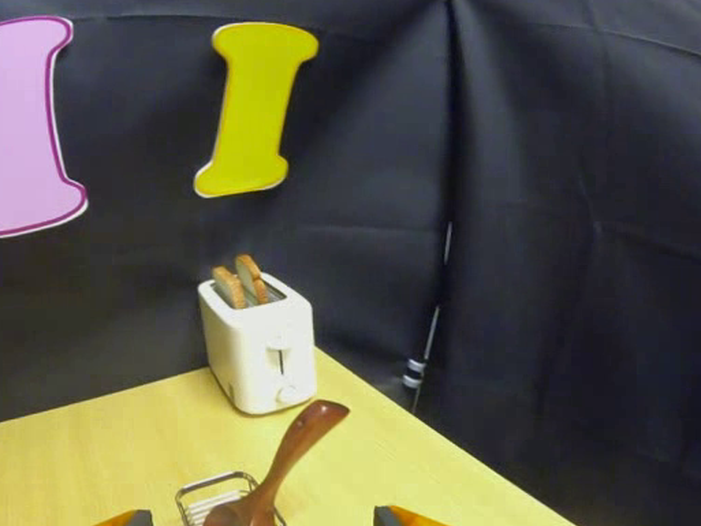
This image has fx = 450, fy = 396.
How far into the scene is the point at (436, 30), counting from the camera? [inches] Format: JSON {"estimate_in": 27.3}
I'd like to know which is nearer the camera: the toaster near (258, 344) or the point at (366, 77). Format: JSON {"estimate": "toaster near (258, 344)"}
Distance of the wooden table near (25, 477) from camera < 32 inches? Format: JSON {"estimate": true}
Determine whether the point at (144, 338) is positioned farther from the camera than the point at (227, 480). Format: JSON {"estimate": true}
